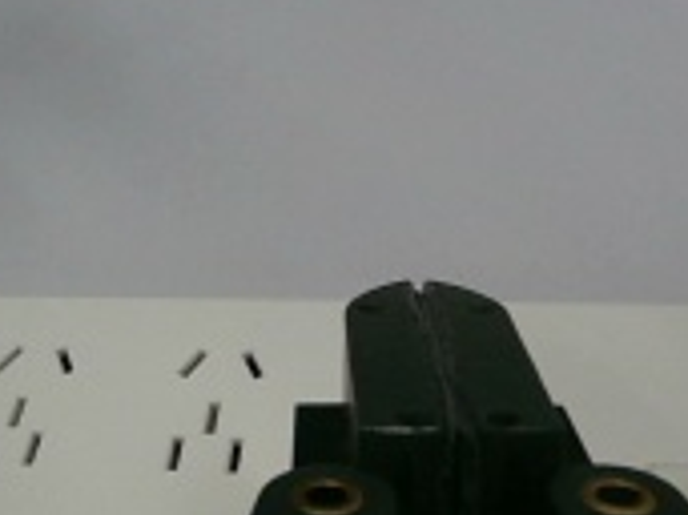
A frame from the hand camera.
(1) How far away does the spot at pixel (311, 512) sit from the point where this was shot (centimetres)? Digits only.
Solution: 6.9
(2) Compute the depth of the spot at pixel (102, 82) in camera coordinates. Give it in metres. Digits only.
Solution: 0.314
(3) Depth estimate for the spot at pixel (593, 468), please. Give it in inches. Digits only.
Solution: 2.9
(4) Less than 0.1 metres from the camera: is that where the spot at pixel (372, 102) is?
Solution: No.
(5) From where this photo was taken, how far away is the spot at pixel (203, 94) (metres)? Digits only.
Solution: 0.305
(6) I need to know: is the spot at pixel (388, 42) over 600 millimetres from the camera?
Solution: No.
